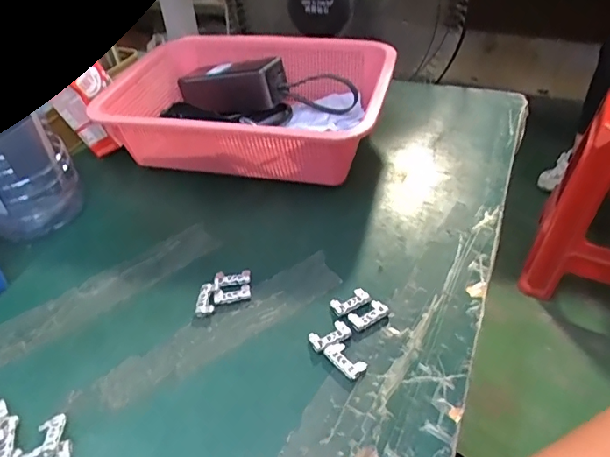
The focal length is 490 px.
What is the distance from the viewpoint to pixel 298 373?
351 mm

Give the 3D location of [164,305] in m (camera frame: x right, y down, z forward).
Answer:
(-0.117, 0.064, 0.408)

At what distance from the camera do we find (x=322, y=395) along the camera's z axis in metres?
0.337

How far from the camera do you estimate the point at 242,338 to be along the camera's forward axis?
0.379 metres

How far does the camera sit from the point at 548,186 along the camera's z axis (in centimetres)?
154.6

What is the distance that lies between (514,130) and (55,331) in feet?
1.664

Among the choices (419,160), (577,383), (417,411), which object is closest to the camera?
(417,411)

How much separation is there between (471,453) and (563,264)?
533 millimetres

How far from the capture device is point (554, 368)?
1113 mm

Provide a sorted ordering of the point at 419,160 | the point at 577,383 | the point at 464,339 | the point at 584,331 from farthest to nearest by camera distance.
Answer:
the point at 584,331 > the point at 577,383 > the point at 419,160 > the point at 464,339

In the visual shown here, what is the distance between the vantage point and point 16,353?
15.11 inches

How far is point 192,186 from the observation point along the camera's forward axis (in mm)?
540

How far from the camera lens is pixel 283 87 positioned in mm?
572

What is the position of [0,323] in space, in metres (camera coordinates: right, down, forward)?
(-0.252, 0.079, 0.408)

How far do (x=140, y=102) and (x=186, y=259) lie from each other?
0.747ft

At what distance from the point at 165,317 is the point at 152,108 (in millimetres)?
297

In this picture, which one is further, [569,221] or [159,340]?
[569,221]

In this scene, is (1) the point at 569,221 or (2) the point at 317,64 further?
(1) the point at 569,221

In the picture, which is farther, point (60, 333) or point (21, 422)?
point (60, 333)

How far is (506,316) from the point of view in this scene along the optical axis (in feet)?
3.978

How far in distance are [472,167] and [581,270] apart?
0.912 metres

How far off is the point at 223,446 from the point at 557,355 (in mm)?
1059

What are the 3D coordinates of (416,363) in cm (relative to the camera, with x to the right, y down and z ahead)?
(8.0, 9.7, 35.1)
